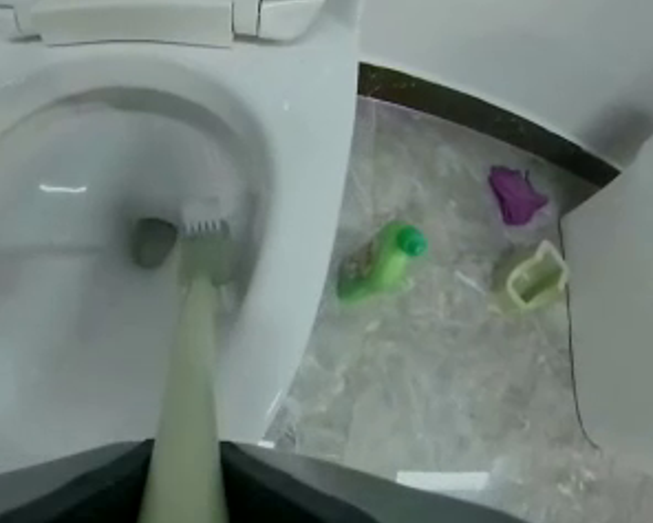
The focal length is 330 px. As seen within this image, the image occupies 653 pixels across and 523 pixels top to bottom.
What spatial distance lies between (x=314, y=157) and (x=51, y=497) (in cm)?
22.6

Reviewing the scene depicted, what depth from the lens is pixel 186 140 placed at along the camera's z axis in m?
0.33

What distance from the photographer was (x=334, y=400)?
0.57 metres

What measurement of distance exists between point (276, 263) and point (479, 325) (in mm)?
627

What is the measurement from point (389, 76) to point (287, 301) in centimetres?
75.8

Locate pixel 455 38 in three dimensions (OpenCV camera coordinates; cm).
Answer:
(30.0, -45.6, 67.3)

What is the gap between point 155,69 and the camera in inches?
9.32

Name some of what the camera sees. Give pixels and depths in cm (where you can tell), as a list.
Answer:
- brush handle (177, 506): 6.6 cm
- bristles (206, 228)

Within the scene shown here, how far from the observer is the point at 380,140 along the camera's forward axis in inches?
31.19

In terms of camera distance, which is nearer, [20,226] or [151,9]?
[151,9]

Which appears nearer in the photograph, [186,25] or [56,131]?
[186,25]

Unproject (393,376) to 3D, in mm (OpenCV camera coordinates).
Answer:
(129, 204, 616)

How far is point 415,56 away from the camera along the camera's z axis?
2.371 feet

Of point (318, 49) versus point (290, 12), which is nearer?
point (290, 12)

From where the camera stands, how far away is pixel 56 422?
8.40 inches

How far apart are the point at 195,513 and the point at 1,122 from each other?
1.115ft

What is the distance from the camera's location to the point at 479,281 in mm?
739

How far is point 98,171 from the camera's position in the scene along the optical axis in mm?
328
